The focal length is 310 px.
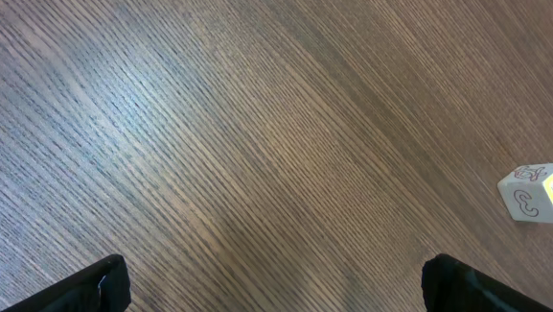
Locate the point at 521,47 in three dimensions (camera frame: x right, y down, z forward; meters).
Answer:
(0.202, -0.089, 0.251)

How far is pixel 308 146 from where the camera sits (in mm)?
182

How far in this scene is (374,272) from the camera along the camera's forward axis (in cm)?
18.2

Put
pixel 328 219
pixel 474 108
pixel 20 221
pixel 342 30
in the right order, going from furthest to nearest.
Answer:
pixel 474 108 → pixel 342 30 → pixel 328 219 → pixel 20 221

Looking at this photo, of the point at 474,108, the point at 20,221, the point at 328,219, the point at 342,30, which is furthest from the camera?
the point at 474,108

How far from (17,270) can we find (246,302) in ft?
0.335

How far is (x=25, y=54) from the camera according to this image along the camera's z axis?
14.6 centimetres

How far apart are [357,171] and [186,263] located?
11.0cm

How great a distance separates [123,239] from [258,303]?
74 millimetres

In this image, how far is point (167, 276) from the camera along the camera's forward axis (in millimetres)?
149

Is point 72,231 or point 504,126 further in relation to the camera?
point 504,126

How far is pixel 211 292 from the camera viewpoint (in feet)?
0.506

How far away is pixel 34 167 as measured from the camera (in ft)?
0.460

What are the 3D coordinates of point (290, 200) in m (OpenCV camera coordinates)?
(0.008, 0.025, 0.174)

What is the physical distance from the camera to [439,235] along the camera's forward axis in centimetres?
19.9

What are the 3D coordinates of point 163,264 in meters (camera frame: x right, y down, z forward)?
(-0.055, 0.052, 0.150)

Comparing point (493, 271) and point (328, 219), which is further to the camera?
point (493, 271)

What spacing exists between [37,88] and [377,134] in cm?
18.3

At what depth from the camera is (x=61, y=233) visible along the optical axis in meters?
0.139

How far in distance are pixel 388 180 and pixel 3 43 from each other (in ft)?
0.698

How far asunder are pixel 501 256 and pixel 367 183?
118 mm

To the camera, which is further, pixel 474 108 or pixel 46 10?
pixel 474 108

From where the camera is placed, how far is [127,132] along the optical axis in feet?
0.506
